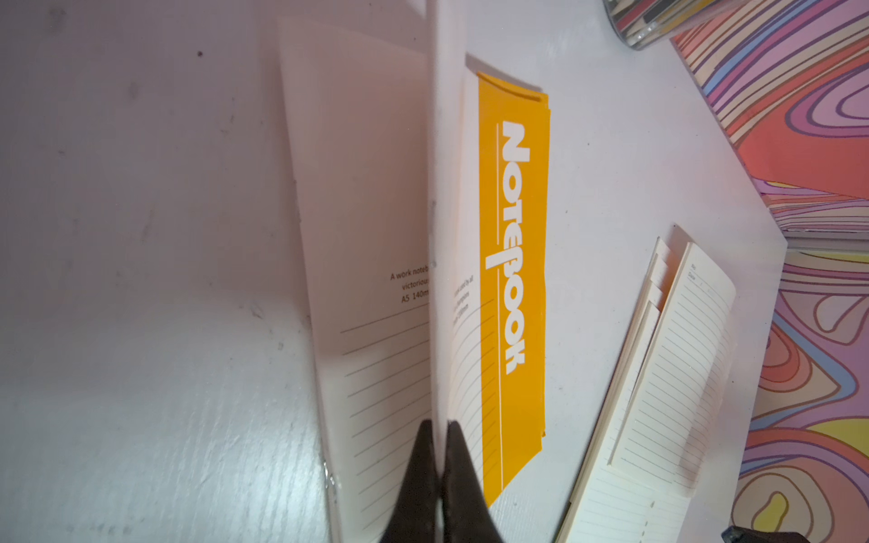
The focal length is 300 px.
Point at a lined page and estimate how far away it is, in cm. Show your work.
Pixel: (662, 445)
Edge pixels: (649, 484), (721, 271)
Size in the image = √((721 − 649)² + (484 − 271)²) = 225 px
Real size ≈ 22.8 cm
Depth = focal length × real size / size in the image = 300 × 22.8 / 225 = 30.4 cm
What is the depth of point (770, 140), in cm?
39.3
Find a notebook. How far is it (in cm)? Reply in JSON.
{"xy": [662, 402], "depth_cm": 30.8}
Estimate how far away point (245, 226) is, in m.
0.103
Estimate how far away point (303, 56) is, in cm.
10.6
